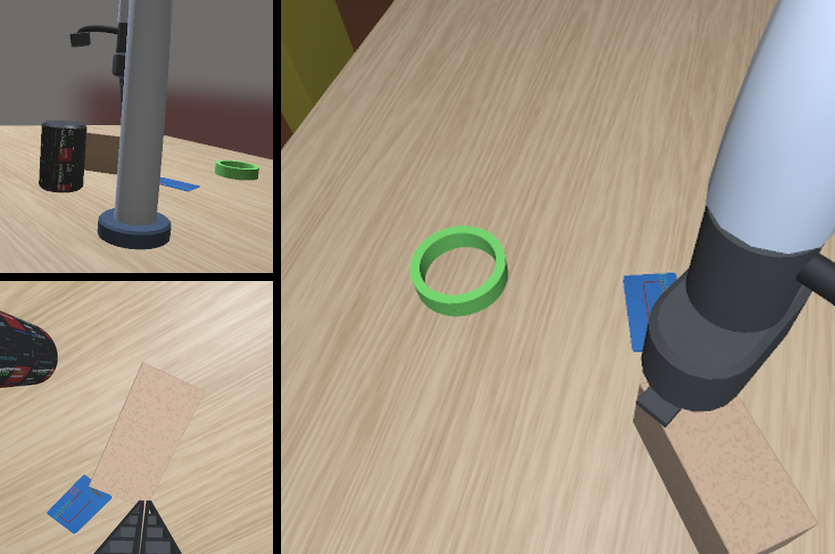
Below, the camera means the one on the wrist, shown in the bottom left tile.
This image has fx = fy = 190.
Camera view: the card at x=78, y=505 left or right of the gripper?
Answer:
left
What is the remaining forward travel for the fingers to reach the card at x=78, y=505?
Answer:
11.9 centimetres
In the wrist image, what vertical offset does the card at x=78, y=505 have from the end effector's pointing axis?
Answer:
9.6 centimetres down
